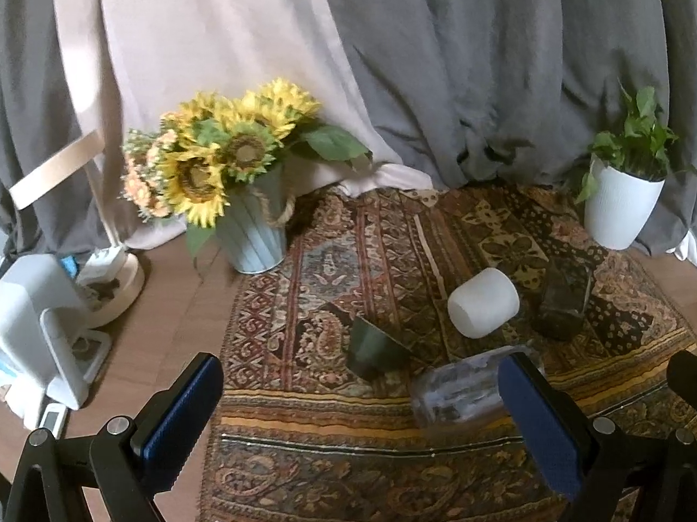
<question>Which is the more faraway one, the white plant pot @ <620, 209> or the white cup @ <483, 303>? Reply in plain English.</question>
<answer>The white plant pot is farther.</answer>
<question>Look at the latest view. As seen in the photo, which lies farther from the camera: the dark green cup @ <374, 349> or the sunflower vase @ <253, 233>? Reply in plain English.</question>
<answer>the sunflower vase</answer>
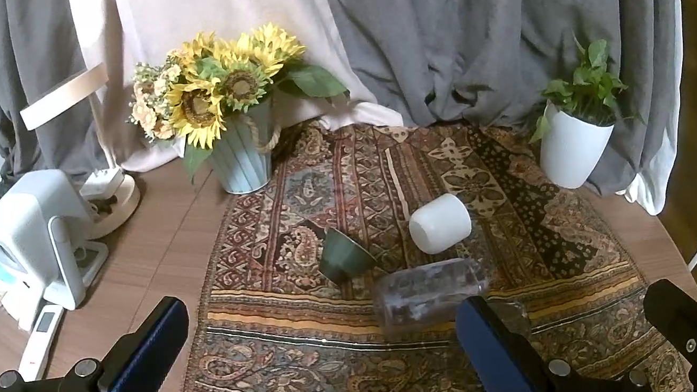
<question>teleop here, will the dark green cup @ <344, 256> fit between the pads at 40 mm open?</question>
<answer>nope</answer>
